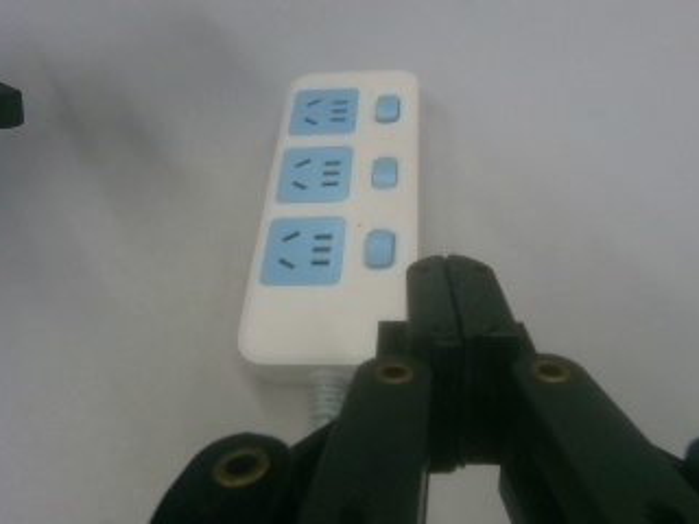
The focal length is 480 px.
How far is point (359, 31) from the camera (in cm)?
32.1
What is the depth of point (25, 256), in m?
0.245
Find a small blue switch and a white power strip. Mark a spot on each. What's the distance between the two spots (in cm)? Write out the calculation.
Small blue switch: at (378, 239), depth ≈ 20.2 cm
White power strip: at (335, 256), depth ≈ 20.1 cm
Difference in the image plane ≈ 2.0 cm
Depth difference = 20.2 − 20.1 = 0.1 cm
Total distance = √(difference in the image plane² + depth difference²) = √(2.0² + 0.1²) = 2.0 cm
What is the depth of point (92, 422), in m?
0.201
